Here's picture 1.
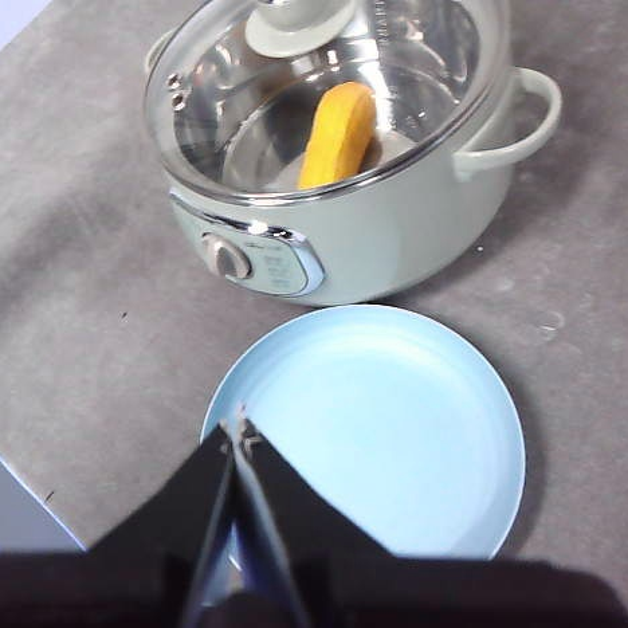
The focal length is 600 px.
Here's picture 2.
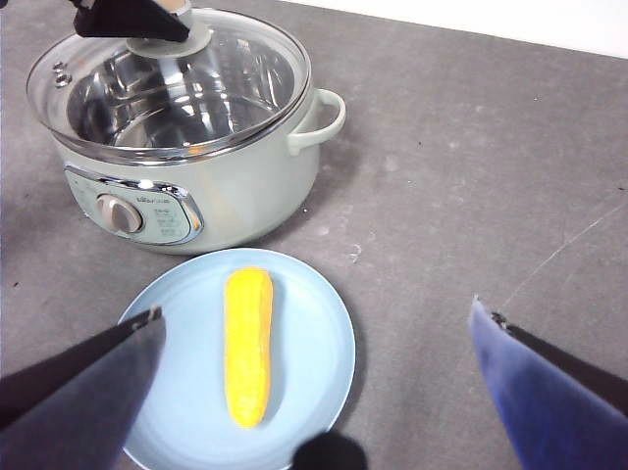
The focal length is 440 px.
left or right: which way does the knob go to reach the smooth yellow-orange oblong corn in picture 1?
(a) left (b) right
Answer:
(b)
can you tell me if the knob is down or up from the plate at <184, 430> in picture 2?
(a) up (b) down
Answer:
(a)
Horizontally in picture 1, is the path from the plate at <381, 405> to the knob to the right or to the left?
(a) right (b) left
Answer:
(b)
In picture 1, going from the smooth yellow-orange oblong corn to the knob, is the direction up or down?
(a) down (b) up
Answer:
(a)
